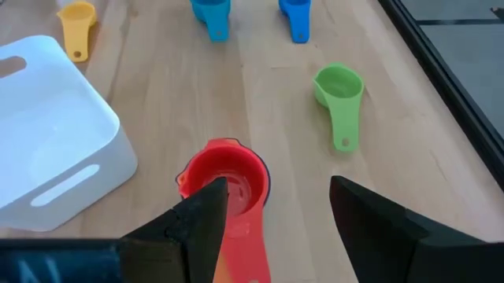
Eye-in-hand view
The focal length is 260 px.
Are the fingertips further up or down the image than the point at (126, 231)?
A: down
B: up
B: up
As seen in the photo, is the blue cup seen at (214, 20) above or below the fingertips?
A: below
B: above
B: above
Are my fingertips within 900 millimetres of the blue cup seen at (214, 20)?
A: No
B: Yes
B: Yes
